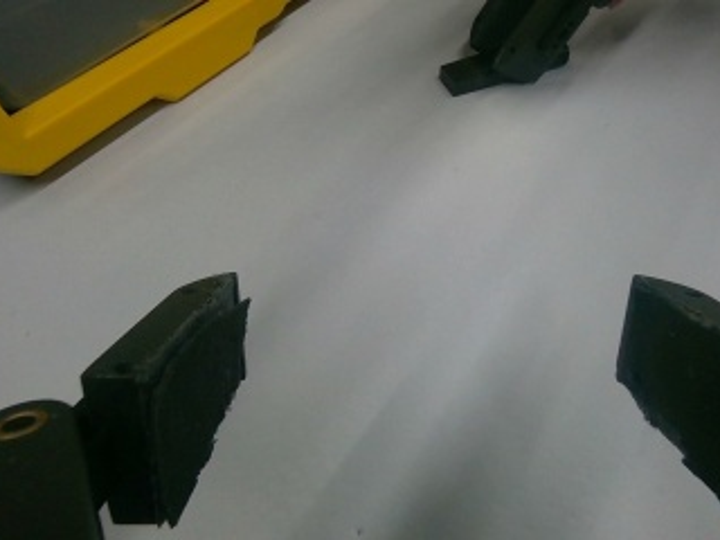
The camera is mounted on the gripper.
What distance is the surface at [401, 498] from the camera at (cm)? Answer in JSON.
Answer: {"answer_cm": 13.5}
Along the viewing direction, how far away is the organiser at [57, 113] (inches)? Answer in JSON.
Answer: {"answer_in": 7.7}
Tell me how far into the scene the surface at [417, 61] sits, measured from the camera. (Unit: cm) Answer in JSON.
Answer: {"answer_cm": 24.3}
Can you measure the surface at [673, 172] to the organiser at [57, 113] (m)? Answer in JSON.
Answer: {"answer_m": 0.247}
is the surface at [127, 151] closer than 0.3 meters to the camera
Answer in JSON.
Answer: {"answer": true}
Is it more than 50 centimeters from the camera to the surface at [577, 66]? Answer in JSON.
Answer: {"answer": false}
